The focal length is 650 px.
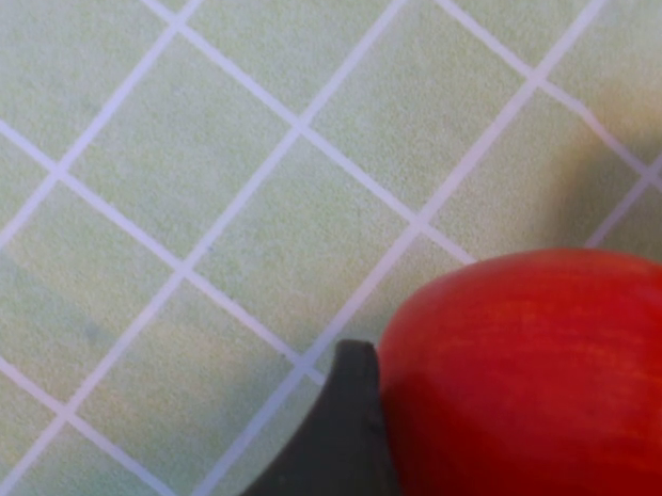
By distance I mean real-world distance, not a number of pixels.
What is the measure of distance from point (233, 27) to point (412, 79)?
1.88 inches

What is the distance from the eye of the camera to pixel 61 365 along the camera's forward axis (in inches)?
6.60

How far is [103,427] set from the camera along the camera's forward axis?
16.8 cm

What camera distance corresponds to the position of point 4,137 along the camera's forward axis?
166 mm

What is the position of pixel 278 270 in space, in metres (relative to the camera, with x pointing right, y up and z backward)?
(-0.014, -0.006, -0.169)

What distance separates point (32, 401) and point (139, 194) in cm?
6.0

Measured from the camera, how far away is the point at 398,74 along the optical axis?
0.556ft

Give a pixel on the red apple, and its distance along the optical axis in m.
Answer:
[532,377], 0.094 m

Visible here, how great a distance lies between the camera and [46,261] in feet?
0.548

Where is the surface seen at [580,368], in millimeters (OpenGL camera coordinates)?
(35, -17, -93)

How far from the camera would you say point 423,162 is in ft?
0.558

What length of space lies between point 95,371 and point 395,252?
0.084m

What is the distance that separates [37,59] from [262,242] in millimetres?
73

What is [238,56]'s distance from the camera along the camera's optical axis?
168 millimetres

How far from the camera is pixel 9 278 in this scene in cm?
16.7
